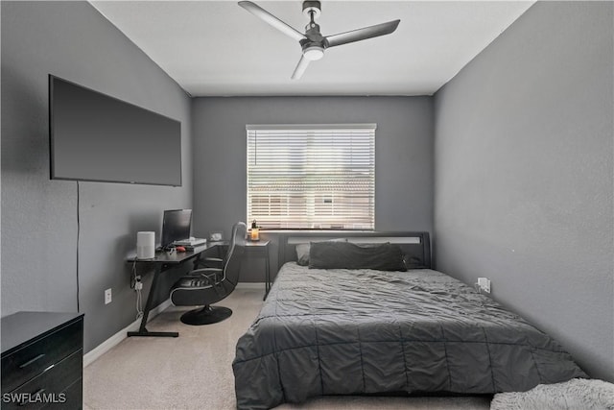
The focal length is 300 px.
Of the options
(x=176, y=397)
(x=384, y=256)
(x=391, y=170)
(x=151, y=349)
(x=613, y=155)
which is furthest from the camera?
(x=391, y=170)

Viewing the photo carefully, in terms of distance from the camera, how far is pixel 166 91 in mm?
3438

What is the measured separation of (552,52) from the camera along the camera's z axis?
2.06 meters

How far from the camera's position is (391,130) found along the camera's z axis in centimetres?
417

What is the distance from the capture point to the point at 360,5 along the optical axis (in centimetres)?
223

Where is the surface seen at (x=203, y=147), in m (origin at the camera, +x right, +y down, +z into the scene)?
(-1.44, -0.80, 4.24)

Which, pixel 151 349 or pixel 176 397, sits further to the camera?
pixel 151 349

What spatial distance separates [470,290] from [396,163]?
1.99 meters

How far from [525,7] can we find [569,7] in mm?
401

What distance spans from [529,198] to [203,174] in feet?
12.1

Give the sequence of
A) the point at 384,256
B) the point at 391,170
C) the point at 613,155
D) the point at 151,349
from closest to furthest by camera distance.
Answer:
the point at 613,155 < the point at 151,349 < the point at 384,256 < the point at 391,170

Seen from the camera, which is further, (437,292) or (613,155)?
(437,292)

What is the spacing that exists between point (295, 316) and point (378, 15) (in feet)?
7.61

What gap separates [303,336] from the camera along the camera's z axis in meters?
1.92

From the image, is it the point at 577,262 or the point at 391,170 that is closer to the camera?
the point at 577,262

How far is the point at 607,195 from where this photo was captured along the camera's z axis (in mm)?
1678

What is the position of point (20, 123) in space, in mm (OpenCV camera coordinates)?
(-1640, -467, 1745)

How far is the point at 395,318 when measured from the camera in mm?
2021

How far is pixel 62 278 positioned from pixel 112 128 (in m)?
1.09

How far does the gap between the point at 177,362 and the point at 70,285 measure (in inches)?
37.4

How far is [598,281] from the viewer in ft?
5.68

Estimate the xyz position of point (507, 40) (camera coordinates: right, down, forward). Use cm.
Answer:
(165, -136, 252)

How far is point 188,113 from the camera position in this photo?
4.09m
